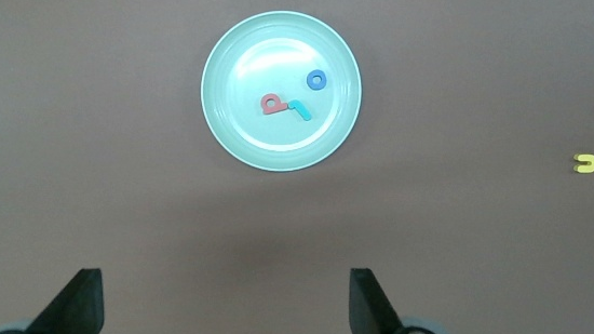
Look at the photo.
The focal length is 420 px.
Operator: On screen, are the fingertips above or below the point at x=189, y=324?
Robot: above
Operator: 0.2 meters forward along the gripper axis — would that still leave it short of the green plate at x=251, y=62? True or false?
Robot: true
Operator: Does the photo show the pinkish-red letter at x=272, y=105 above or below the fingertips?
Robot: above
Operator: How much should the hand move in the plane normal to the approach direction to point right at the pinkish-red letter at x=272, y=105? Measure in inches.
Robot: 1.3 inches to the right, 1.9 inches up
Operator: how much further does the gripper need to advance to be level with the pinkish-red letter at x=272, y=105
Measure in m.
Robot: 0.380 meters
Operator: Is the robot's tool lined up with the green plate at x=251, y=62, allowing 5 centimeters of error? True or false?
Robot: false
